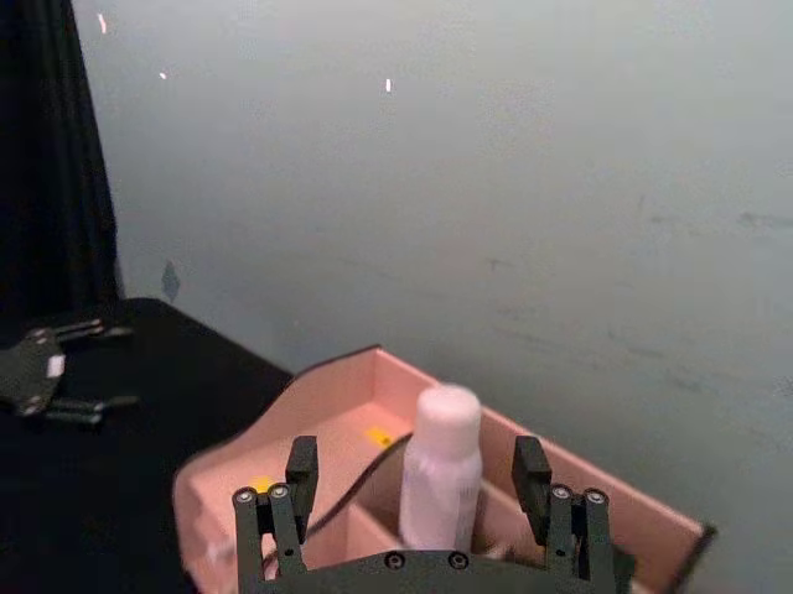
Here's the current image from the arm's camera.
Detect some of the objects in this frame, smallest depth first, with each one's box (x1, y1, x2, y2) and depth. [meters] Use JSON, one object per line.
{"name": "white bottle", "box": [399, 385, 482, 552], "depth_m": 0.256}
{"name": "black curtain", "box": [0, 0, 118, 322], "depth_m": 0.882}

